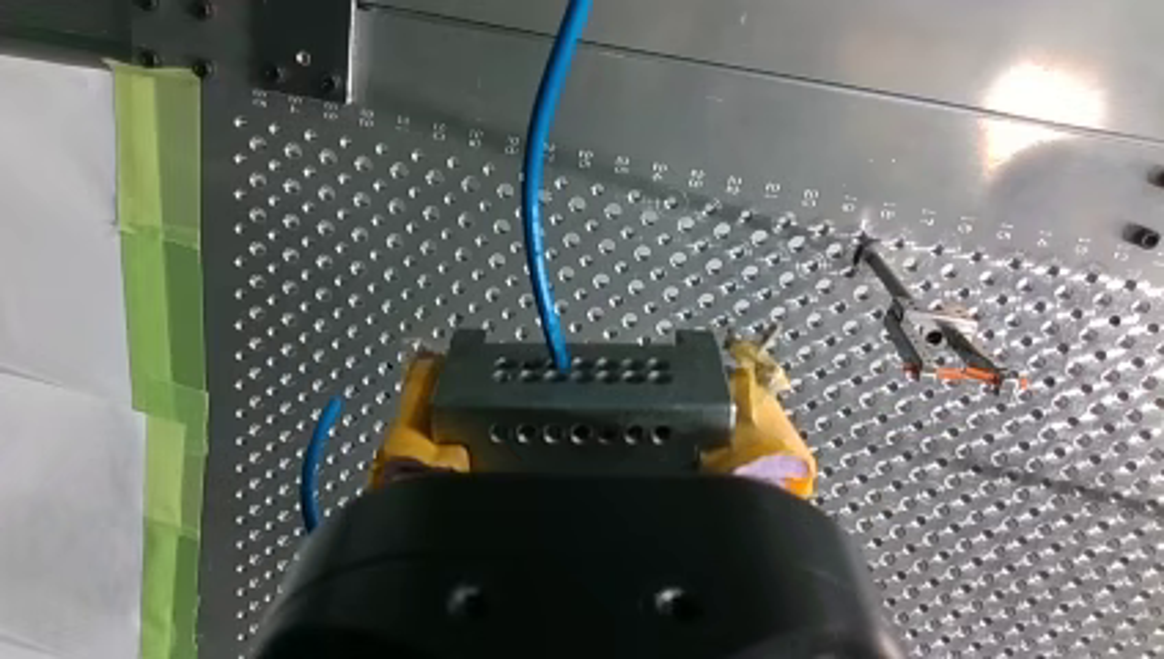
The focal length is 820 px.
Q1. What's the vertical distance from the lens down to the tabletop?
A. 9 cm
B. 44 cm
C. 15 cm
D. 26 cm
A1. B

